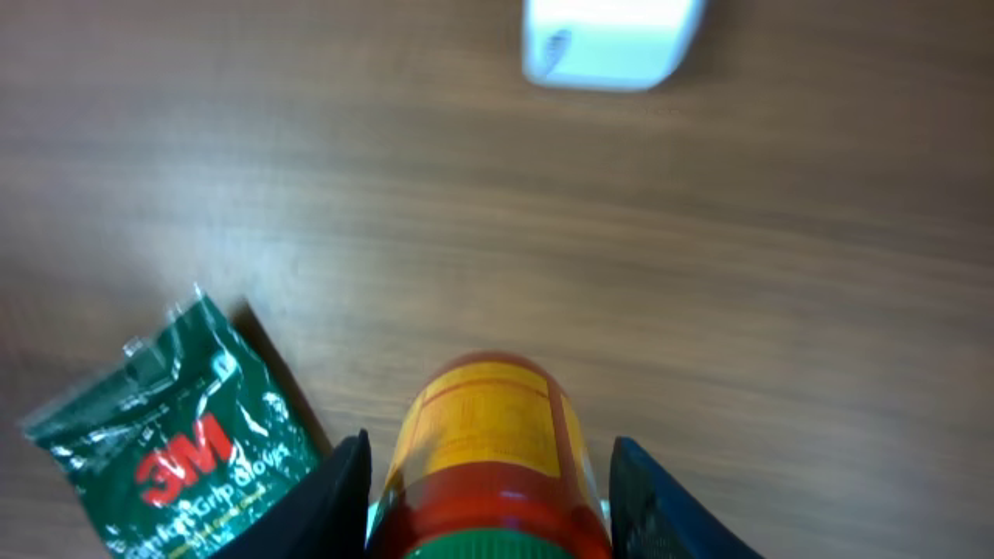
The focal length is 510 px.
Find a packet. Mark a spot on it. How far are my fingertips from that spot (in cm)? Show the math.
Where the fingertips would meet: at (491, 462), depth ≈ 9.5 cm
Packet: at (177, 443), depth ≈ 30.1 cm
Ahead = object depth − fingertip depth = 30.1 − 9.5 = 20.6 cm
Right of the fingertips ≈ -19.0 cm
Down from the fingertips ≈ 6.5 cm
Straight-line distance = √(ahead² + right² + down²) = √(20.6² + (-19.0)² + 6.5²) = 28.8 cm
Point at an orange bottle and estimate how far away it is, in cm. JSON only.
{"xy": [491, 491], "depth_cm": 7.8}
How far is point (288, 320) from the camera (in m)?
0.325
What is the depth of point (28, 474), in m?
0.318
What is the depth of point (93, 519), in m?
0.296
